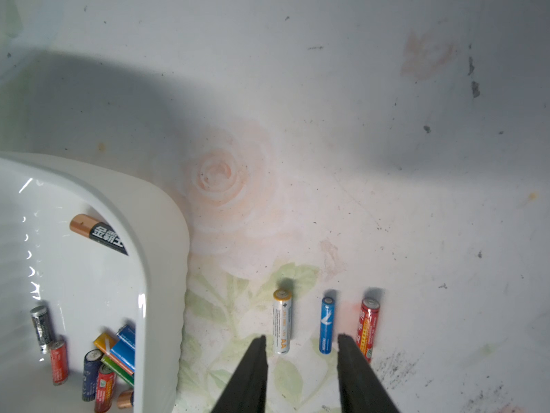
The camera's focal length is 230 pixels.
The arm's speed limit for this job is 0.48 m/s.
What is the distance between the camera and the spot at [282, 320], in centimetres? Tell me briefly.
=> It's 18 cm away.
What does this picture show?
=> A dark two-fingered gripper reaches toward three batteries standing apart on a pale, faintly floral surface, next to a white container holding more batteries.
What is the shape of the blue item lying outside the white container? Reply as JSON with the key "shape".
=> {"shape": "cylinder"}
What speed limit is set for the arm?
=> The arm's speed limit is 0.48 m/s.
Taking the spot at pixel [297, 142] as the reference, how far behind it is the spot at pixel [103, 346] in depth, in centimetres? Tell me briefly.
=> By about 6 cm.
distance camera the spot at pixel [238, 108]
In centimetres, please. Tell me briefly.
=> The spot at pixel [238, 108] sits about 16 cm away.
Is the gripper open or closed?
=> The gripper is open, with a gap between its two fingers.
